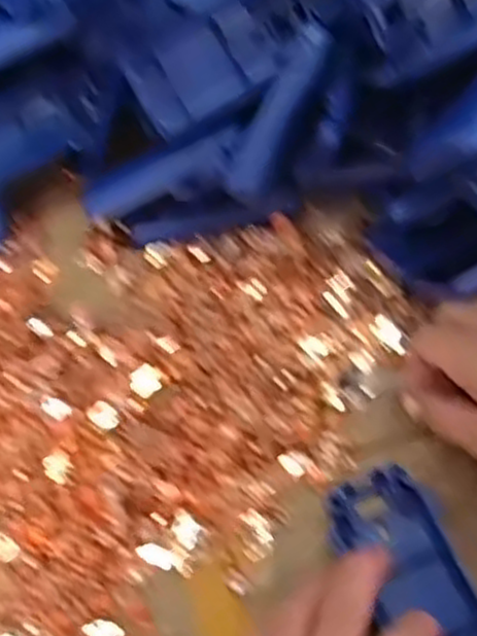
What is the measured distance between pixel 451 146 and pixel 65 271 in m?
0.210

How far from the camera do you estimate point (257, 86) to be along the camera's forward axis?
394mm

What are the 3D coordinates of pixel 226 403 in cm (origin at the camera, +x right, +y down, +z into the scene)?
(-0.6, 4.2, 39.4)

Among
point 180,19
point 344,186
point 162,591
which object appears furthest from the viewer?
point 344,186

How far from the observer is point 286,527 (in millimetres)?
375

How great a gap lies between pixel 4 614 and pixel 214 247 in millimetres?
209

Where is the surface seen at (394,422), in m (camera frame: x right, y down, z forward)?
(0.076, 0.051, 0.395)

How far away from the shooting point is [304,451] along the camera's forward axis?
0.390m

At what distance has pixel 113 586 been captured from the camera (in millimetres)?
364

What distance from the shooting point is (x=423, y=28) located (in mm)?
383

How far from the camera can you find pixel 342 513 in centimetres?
37.4

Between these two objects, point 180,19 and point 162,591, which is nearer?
point 162,591

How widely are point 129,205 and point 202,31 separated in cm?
9.4

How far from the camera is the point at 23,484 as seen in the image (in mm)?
375

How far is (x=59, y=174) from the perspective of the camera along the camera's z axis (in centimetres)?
45.5

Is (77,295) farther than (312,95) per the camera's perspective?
Yes

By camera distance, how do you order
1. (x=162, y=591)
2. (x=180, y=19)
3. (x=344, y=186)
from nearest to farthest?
(x=162, y=591) < (x=180, y=19) < (x=344, y=186)

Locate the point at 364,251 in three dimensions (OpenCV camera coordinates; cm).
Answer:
(6.7, -3.6, 43.2)

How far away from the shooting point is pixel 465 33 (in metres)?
0.383

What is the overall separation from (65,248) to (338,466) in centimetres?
18.8

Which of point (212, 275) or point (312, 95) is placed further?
point (212, 275)

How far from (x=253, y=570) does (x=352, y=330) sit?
0.130m

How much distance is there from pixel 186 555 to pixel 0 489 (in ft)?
0.309
